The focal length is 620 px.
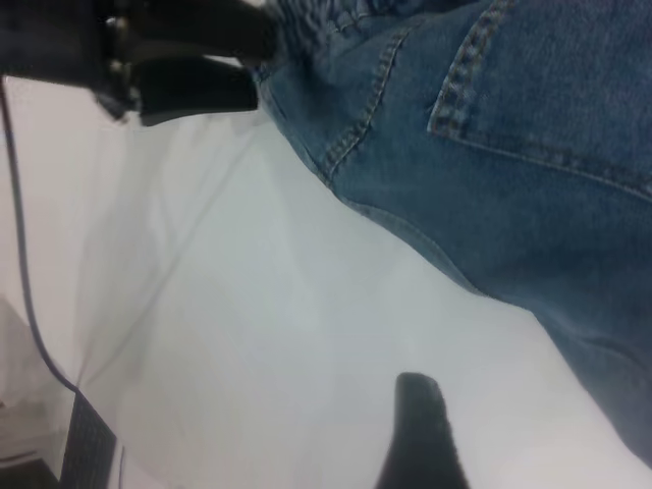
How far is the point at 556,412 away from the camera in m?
0.30

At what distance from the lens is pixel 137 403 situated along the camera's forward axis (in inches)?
20.41

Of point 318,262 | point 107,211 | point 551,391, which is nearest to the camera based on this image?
point 551,391

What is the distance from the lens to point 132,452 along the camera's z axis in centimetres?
52.2

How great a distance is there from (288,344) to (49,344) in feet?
1.01

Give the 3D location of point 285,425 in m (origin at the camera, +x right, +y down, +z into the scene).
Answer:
(-0.023, 0.117, 0.415)

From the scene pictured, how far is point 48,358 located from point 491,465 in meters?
0.45

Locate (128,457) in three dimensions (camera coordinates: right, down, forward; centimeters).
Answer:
(-16.1, 17.5, 52.6)

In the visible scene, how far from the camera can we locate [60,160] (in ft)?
1.93

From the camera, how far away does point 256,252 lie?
1.415 ft

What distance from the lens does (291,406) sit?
412 mm

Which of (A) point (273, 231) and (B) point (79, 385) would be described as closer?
(A) point (273, 231)

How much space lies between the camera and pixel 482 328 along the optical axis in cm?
32.8

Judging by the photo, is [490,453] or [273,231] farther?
[273,231]

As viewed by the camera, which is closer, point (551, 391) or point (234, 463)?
point (551, 391)

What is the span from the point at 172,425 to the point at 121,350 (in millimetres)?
85

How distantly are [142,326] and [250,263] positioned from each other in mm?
136

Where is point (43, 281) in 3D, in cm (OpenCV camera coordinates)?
(-27.0, 3.1, 61.0)

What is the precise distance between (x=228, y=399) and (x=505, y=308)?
222mm

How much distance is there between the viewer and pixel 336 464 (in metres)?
0.39

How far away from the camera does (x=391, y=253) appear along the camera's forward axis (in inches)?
14.30

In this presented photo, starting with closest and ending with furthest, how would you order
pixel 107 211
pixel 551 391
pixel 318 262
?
pixel 551 391 < pixel 318 262 < pixel 107 211

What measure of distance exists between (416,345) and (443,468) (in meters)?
0.27
